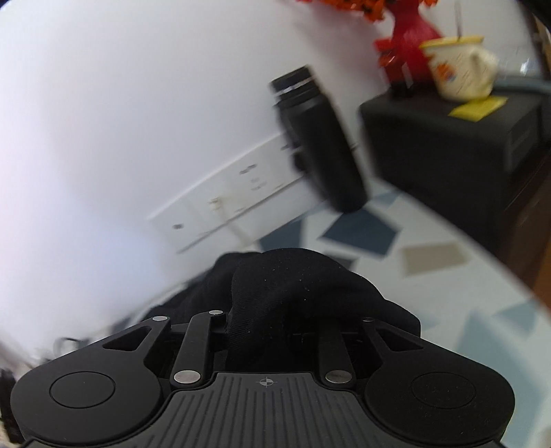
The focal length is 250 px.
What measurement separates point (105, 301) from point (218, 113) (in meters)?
0.52

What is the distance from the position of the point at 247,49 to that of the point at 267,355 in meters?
0.46

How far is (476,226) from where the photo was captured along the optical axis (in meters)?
0.24

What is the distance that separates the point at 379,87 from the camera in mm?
405

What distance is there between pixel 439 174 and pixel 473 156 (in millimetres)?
78

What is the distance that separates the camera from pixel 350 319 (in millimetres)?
92

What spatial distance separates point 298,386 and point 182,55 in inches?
19.01

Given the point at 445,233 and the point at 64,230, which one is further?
the point at 64,230

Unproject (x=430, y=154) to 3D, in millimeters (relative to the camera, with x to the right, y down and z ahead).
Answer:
(222, -114, 277)

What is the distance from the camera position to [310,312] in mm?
93

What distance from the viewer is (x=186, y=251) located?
0.52 m

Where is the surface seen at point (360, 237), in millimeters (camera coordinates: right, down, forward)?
(144, -4, 368)

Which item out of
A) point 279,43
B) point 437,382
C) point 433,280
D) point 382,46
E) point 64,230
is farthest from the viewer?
point 64,230

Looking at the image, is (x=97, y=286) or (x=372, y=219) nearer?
(x=372, y=219)

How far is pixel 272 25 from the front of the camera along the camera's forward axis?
340 mm

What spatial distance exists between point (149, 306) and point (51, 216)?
314 millimetres

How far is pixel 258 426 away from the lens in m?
0.04

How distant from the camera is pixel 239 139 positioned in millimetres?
434

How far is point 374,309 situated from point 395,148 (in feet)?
1.15

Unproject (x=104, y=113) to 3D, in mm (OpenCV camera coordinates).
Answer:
(-291, -232, 365)

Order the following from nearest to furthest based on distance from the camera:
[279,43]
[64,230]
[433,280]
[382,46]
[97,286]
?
[433,280] → [382,46] → [279,43] → [64,230] → [97,286]

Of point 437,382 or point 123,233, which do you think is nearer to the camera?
point 437,382

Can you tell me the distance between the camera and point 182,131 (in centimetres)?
41.2
